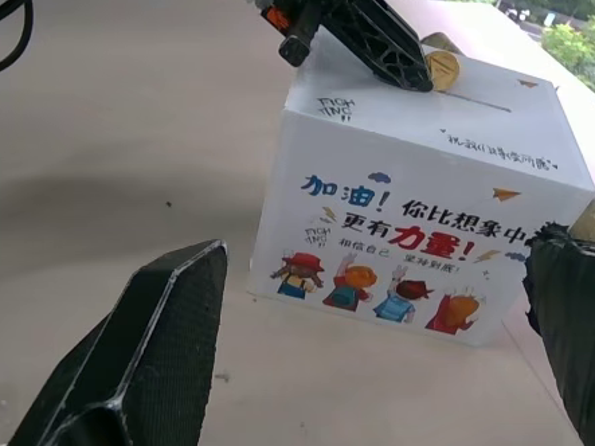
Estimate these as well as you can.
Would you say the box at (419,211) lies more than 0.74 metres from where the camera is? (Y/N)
N
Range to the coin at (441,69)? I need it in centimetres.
I'd say 31.8 centimetres.
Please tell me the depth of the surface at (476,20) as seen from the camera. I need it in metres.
The surface at (476,20) sits about 0.825 metres away.
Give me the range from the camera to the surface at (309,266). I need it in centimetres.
34.1 centimetres or so.
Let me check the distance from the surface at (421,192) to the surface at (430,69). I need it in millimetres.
Best guess: 78 millimetres.
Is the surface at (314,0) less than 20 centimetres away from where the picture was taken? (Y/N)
N
